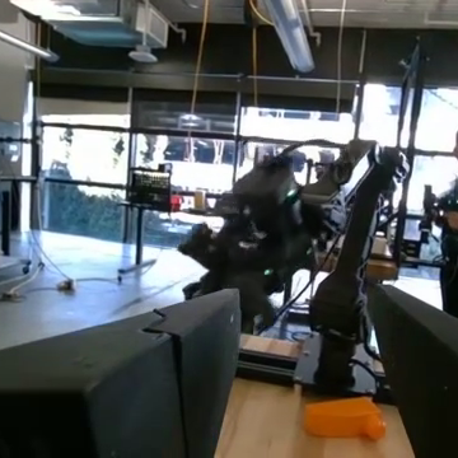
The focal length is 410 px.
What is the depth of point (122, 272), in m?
4.092
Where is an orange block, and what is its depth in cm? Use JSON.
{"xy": [346, 417], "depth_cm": 54.0}
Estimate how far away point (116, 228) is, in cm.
457.7
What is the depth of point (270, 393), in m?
0.629
